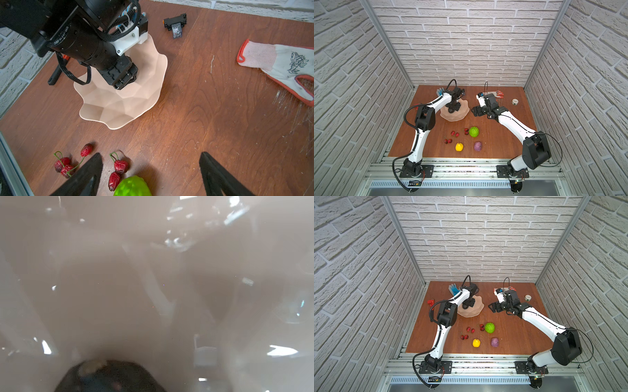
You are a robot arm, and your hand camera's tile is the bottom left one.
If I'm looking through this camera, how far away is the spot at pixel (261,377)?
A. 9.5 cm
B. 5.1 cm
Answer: A. 9.5 cm
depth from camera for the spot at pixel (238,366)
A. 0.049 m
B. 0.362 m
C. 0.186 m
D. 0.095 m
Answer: D. 0.095 m
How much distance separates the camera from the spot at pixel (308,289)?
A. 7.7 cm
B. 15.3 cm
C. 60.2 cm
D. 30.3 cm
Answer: A. 7.7 cm
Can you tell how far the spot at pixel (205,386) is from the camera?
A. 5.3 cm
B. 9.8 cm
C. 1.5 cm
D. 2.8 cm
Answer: B. 9.8 cm
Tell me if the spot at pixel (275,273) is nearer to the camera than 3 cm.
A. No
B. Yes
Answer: A. No
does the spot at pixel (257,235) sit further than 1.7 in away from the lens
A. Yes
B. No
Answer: A. Yes
